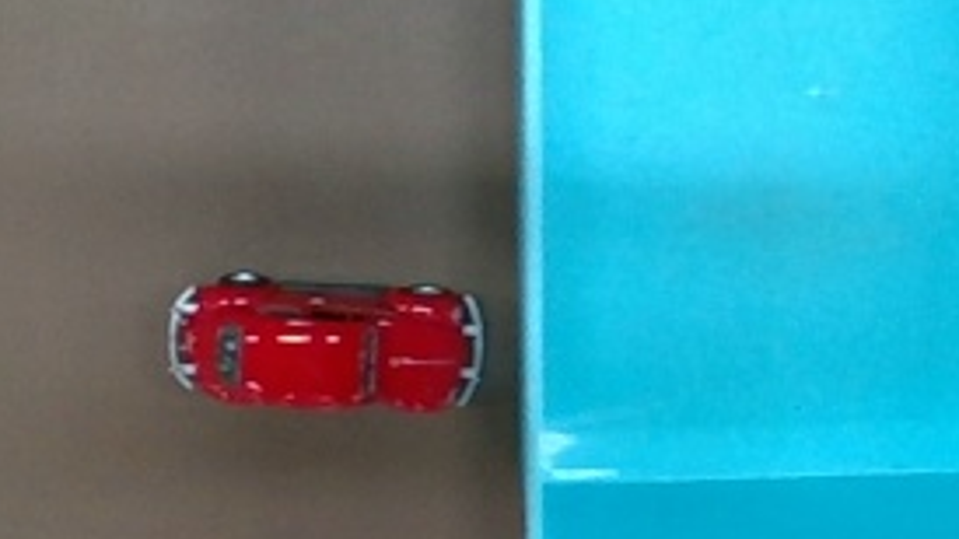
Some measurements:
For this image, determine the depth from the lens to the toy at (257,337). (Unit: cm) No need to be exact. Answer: 48 centimetres
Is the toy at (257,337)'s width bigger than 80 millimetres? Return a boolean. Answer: false
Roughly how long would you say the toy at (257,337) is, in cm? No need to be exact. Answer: 12 centimetres
